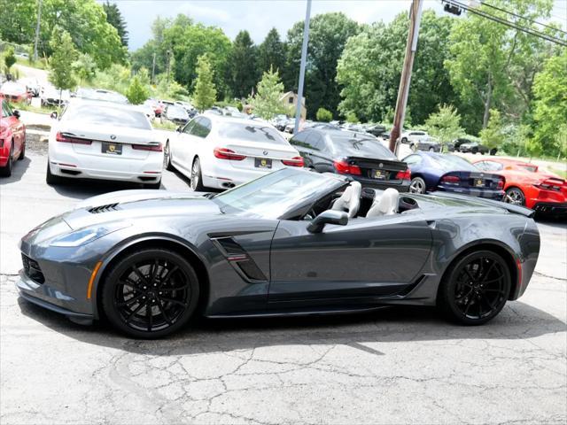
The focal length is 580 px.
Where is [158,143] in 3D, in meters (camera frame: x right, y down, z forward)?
(-2.05, -1.12, 9.44)

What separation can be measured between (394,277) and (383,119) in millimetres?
73306

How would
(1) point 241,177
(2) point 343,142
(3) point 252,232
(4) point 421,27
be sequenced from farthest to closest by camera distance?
(4) point 421,27 → (2) point 343,142 → (1) point 241,177 → (3) point 252,232

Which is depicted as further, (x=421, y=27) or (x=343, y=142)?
(x=421, y=27)

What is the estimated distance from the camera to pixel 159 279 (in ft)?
13.1

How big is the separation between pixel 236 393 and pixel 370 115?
251 ft

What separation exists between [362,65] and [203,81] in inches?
1793

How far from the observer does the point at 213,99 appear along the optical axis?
36.9m

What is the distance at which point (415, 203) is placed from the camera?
5293 mm

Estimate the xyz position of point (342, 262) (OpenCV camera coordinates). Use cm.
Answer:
(46, 39, 450)

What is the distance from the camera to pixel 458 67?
6925 centimetres

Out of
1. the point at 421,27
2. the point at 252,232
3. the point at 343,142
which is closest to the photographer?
the point at 252,232

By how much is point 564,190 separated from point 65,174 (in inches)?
441

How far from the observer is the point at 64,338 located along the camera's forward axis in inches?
155

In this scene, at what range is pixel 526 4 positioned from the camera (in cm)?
6431

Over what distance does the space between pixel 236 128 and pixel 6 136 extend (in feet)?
13.1

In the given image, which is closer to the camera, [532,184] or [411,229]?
[411,229]

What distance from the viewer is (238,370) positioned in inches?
148

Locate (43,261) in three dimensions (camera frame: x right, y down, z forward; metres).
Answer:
(-1.65, 0.34, 3.97)

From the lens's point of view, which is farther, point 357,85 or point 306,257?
point 357,85

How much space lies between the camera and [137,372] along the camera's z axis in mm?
3582

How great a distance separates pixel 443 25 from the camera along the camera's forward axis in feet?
252

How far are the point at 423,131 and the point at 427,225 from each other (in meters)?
56.8
